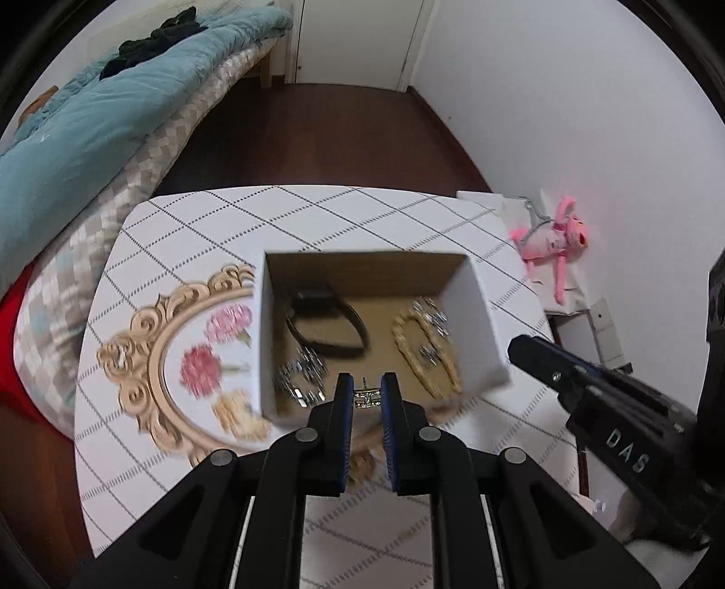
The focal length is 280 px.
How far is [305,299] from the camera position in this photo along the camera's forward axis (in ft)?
0.735

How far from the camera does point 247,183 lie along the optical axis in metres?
0.923

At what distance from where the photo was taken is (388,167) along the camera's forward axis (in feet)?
3.640

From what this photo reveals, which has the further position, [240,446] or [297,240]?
[297,240]

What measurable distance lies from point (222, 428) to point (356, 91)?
2.128 meters

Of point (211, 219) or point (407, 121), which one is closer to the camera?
point (211, 219)

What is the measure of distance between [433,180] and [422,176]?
2.17 inches

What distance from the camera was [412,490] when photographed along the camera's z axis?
0.061m

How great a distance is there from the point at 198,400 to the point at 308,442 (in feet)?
0.608

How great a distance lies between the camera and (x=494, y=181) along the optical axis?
3.329ft

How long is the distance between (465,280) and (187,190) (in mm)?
1096

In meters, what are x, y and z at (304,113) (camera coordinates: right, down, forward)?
(-0.338, -1.088, 1.256)

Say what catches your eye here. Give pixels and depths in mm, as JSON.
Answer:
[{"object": "gold earring", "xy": [367, 398], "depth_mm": 118}, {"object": "open box", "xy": [480, 326], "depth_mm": 217}]

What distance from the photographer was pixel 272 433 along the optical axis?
199 mm

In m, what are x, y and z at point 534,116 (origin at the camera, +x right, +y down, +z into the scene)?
(0.617, -0.696, 0.688)

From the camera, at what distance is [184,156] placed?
3.107ft

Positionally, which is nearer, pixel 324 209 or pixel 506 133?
pixel 324 209

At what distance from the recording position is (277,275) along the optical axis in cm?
21.5
